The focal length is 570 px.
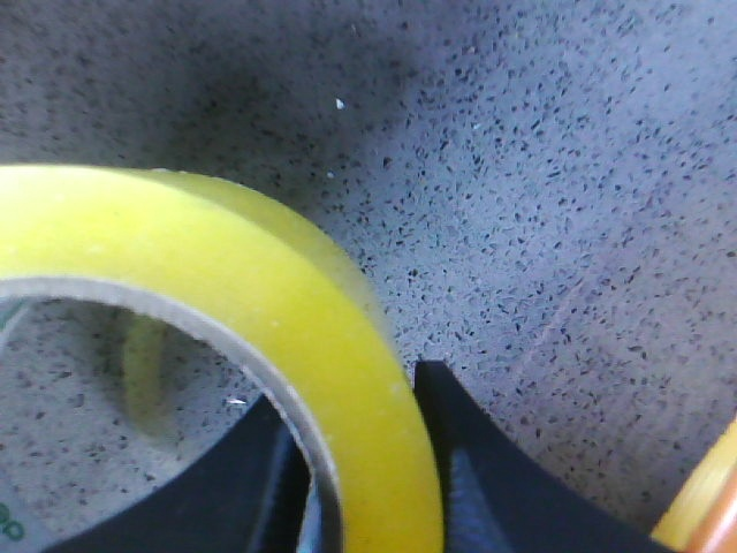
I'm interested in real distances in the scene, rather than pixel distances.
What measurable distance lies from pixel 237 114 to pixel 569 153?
10.6 cm

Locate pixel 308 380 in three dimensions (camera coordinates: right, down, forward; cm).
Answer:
(-0.8, 1.6, 7.6)

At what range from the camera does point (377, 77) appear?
0.592 ft

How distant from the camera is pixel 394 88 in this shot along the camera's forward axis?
0.180m

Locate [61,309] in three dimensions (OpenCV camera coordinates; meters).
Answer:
(-0.094, 0.014, 0.178)

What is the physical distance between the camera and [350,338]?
7.9cm

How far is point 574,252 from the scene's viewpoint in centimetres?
18.1

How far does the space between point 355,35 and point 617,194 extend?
97 mm

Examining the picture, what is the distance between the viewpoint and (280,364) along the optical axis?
76mm

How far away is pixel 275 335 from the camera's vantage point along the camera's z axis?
7.5 centimetres

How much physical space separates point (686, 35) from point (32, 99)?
20.7 cm

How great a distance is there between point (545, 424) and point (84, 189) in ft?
0.504

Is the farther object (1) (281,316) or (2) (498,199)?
(2) (498,199)

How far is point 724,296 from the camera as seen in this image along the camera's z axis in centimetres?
17.8

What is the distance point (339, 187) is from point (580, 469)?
11.7 cm

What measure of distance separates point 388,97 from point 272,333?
0.406 feet

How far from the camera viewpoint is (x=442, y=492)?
68 mm

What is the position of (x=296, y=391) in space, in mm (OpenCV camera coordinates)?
(-9, 17, 76)

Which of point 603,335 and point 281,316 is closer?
point 281,316

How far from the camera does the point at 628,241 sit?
17.9 cm
